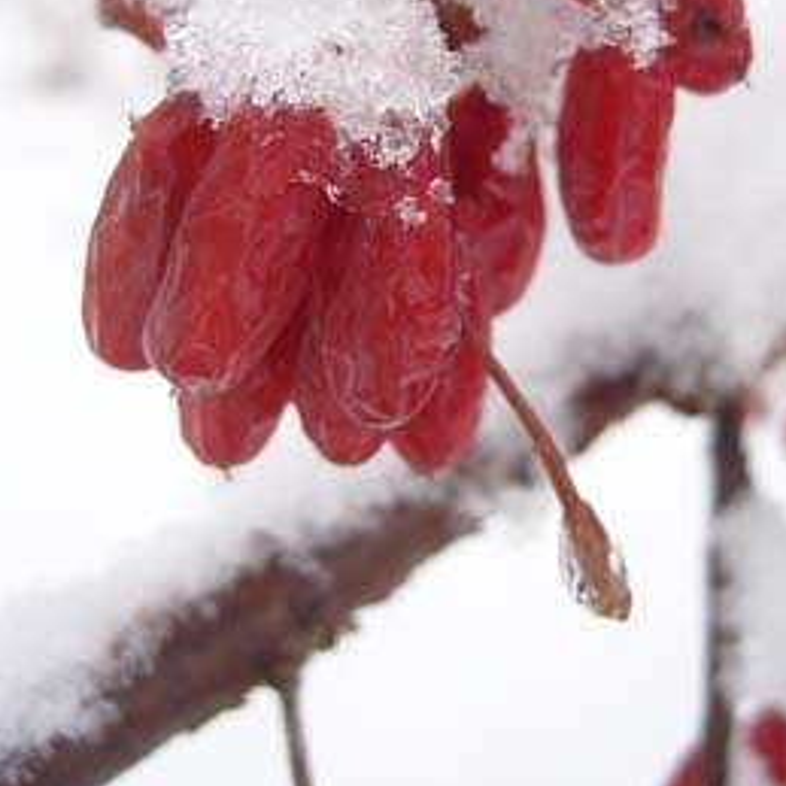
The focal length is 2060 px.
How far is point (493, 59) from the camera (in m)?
0.081
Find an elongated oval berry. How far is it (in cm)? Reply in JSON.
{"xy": [389, 298], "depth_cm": 7.2}
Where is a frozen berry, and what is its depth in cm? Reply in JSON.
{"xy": [141, 226], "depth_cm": 7.5}
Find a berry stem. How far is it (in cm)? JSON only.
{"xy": [575, 508], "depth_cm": 7.2}
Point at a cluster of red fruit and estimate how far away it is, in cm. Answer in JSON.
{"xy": [371, 247], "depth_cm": 7.3}
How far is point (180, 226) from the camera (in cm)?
7.4
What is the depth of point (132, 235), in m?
0.075
